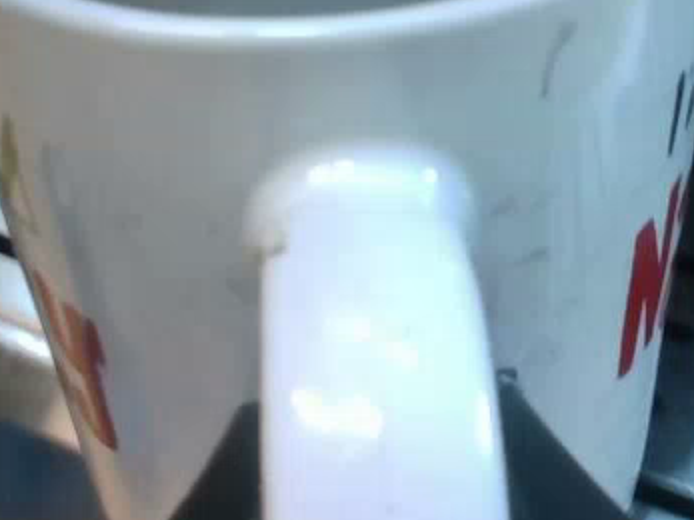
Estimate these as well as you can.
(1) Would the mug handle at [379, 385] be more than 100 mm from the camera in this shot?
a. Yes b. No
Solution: b.
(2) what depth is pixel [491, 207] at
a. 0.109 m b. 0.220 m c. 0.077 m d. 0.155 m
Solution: a.
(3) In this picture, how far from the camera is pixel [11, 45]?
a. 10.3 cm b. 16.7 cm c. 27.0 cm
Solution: a.
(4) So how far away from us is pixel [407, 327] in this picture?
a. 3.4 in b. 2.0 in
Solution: a.
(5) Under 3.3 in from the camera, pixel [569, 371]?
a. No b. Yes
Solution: a.
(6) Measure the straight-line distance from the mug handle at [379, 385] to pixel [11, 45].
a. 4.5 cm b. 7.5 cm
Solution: a.
